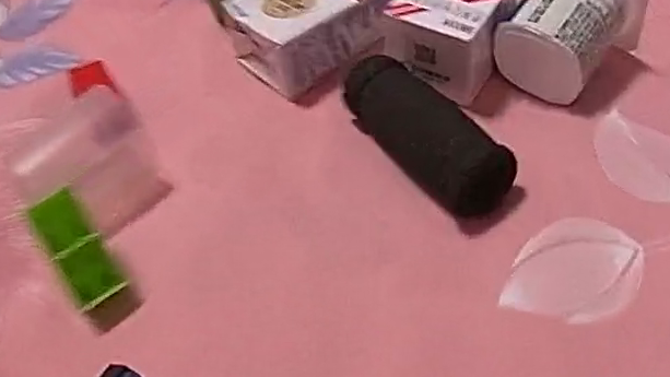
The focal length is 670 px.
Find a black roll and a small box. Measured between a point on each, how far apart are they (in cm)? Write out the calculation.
Black roll: at (434, 134), depth ~ 26.7 cm
Small box: at (450, 20), depth ~ 29.1 cm
Offset across the image ~ 5.4 cm
Depth offset = 29.1 - 26.7 = 2.4 cm
Straight-line distance = sqrt(offset across the image**2 + depth offset**2) = sqrt(5.4**2 + 2.4**2) = 5.9 cm
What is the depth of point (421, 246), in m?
0.260
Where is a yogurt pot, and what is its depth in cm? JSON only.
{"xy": [565, 20], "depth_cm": 28.9}
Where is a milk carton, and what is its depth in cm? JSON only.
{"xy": [325, 3], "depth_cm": 31.1}
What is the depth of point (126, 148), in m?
0.293
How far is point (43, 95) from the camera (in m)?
0.317
